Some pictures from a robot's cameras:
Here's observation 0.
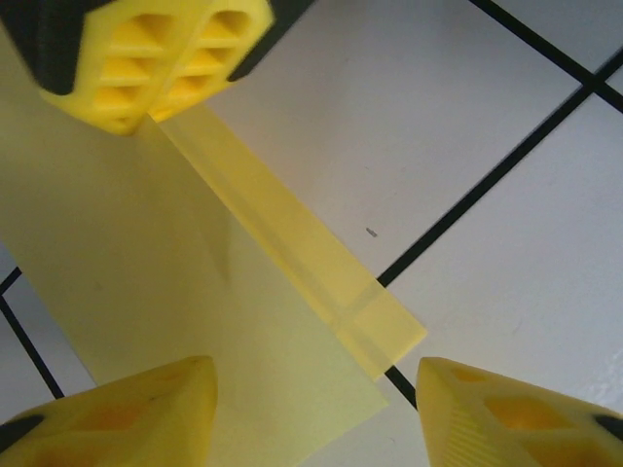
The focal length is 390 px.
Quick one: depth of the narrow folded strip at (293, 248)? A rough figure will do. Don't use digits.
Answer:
thirteen centimetres
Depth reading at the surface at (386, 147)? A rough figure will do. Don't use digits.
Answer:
twelve centimetres
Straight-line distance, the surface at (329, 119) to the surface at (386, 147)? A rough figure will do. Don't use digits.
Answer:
two centimetres
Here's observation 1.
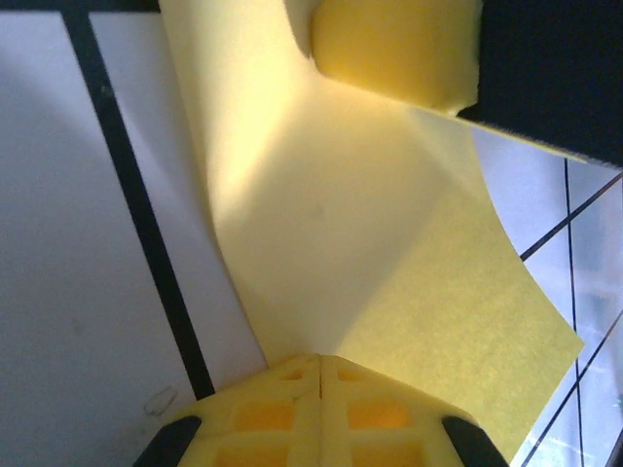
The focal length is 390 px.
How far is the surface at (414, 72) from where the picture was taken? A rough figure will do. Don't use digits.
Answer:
seven centimetres
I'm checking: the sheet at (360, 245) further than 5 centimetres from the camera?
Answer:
yep
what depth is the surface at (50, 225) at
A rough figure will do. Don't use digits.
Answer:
six centimetres
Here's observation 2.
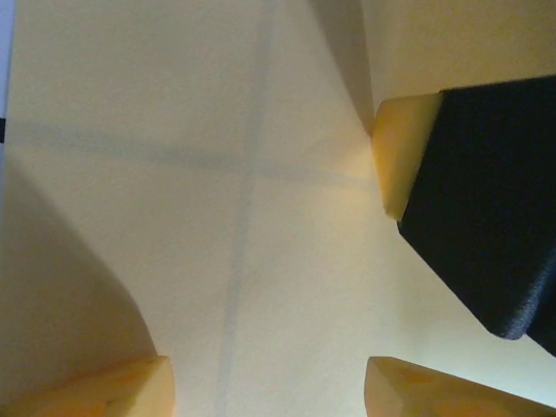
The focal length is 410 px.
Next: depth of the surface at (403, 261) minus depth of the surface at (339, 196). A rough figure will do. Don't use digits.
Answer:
three centimetres
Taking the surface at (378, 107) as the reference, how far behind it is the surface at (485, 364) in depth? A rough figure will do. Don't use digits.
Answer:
eleven centimetres
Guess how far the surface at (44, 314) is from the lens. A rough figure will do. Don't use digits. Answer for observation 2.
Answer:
seven centimetres
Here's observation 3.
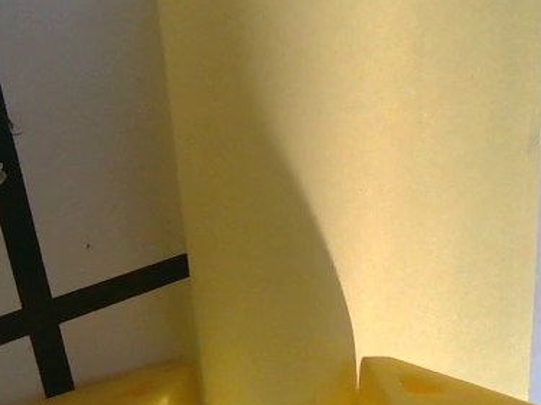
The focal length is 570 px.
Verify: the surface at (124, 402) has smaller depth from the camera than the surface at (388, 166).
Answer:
yep
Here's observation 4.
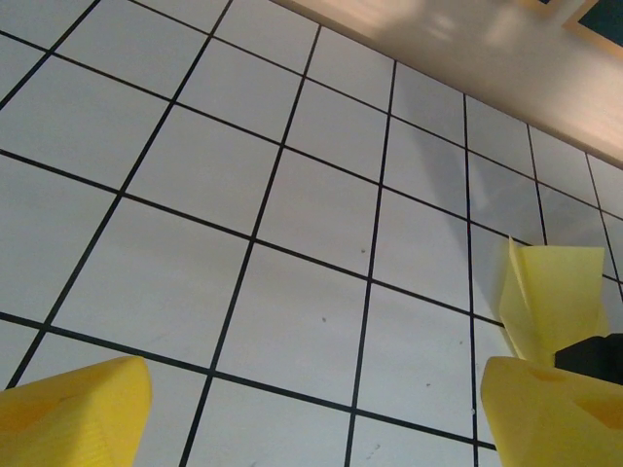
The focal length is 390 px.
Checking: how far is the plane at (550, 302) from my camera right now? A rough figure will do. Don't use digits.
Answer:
thirty-six centimetres
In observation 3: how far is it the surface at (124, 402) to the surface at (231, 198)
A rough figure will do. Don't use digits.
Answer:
three centimetres
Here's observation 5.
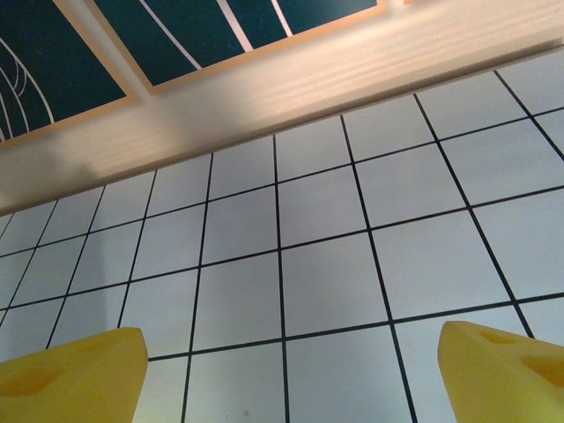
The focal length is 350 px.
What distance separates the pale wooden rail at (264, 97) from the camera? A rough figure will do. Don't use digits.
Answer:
fifty centimetres
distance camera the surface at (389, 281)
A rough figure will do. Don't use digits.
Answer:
thirty-three centimetres
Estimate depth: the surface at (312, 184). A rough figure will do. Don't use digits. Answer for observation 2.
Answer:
twelve centimetres
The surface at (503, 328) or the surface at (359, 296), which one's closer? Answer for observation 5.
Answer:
the surface at (503, 328)
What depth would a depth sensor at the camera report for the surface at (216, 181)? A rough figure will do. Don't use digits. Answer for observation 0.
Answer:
fourteen centimetres
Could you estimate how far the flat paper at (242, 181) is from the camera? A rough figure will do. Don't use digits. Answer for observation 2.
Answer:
ten centimetres
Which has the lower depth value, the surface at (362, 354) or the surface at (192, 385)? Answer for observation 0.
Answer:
the surface at (192, 385)
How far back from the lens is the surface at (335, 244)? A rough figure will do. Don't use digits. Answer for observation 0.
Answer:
twelve centimetres
